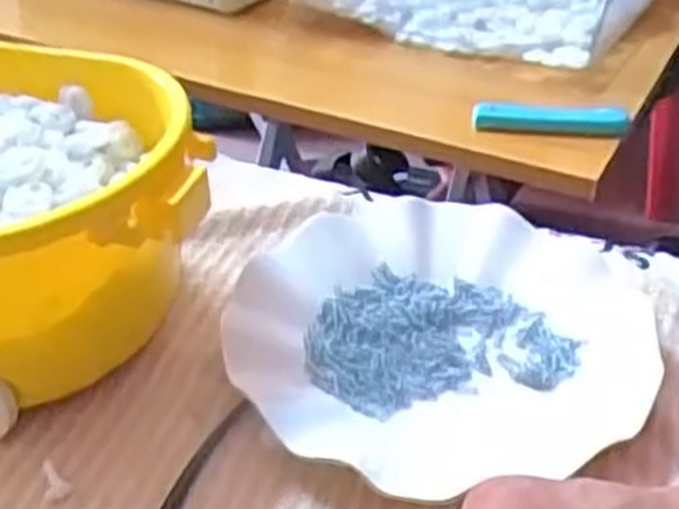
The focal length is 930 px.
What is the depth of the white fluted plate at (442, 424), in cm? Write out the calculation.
Edge pixels: (221, 350), (662, 350)
Real span ≈ 20.0 cm
Span in pixels = 662 - 221 = 441 px
Depth = focal length * real span / span in pixels = 930 * 20.0 / 441 = 42.2 cm
